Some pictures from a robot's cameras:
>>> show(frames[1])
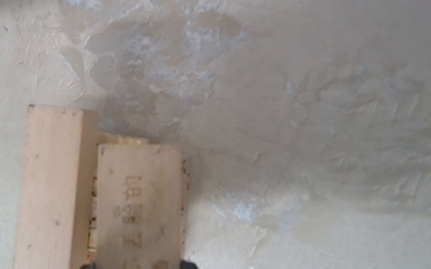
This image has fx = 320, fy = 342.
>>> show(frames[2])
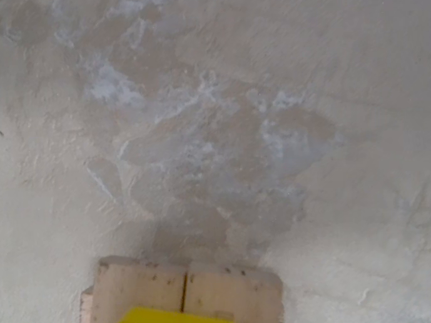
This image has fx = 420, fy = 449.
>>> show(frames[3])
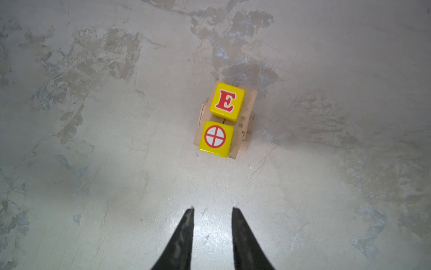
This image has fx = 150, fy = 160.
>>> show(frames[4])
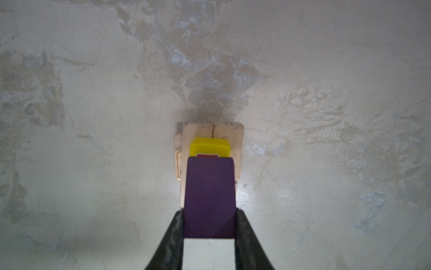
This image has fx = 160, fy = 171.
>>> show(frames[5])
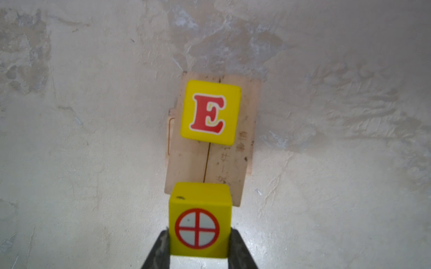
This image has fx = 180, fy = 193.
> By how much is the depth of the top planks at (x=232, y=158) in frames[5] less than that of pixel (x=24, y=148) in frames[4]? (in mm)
75 mm
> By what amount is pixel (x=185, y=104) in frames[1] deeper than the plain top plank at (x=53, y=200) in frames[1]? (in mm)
Around 56 mm
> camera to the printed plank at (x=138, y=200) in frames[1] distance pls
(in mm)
Around 91 mm
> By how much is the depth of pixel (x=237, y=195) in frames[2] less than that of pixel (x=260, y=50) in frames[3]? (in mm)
57 mm
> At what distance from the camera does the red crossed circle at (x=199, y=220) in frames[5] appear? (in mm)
Around 85 mm
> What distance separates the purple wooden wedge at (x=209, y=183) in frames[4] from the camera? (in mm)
Around 95 mm
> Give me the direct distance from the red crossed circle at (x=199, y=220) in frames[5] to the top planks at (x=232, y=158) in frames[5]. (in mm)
Around 43 mm
